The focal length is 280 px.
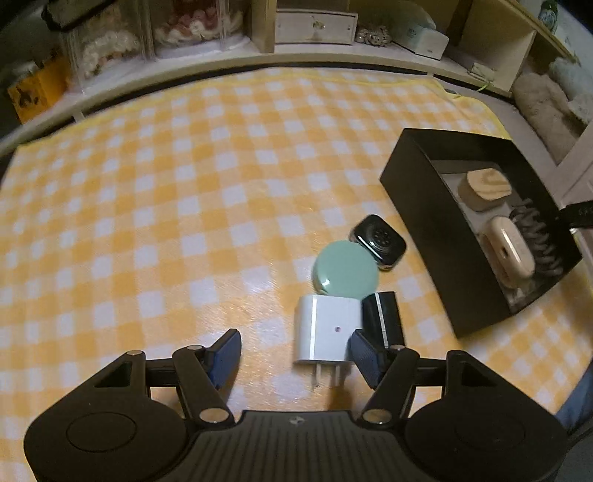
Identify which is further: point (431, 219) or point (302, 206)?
point (302, 206)

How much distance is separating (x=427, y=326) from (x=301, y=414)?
0.177 metres

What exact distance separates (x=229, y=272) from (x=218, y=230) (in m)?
0.037

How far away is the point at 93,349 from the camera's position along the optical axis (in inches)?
6.12

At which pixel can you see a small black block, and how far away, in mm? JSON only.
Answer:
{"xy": [381, 316], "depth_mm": 175}

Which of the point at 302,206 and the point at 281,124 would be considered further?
the point at 281,124

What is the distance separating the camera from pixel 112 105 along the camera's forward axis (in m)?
0.324

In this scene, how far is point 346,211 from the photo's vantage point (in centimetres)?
23.8

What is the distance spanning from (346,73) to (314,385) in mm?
418

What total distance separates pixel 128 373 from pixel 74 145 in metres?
0.312

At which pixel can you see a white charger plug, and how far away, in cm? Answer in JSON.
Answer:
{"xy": [326, 329], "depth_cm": 16.6}

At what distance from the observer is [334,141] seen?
0.268 meters

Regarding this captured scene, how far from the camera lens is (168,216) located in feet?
0.681

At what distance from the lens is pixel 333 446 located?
0.051 metres

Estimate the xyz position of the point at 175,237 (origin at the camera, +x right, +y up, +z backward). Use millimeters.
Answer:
(-93, 27, -201)

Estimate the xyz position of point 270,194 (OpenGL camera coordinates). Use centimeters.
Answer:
(-2.2, 6.6, -23.0)

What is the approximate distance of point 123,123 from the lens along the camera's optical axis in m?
0.247

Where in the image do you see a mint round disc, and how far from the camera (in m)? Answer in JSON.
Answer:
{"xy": [346, 268], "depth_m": 0.201}

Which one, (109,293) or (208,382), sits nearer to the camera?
(208,382)

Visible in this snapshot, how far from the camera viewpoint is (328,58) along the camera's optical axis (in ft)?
1.261
